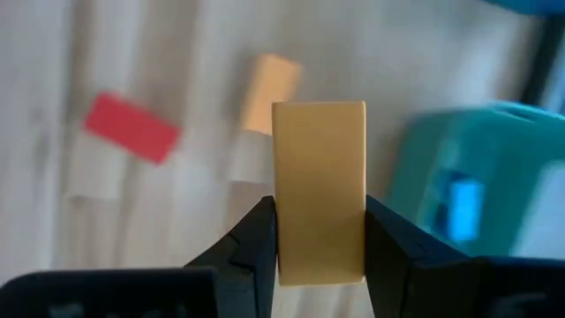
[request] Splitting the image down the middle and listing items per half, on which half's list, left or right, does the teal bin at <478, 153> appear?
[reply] right
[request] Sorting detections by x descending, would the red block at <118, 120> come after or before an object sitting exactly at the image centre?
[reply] after
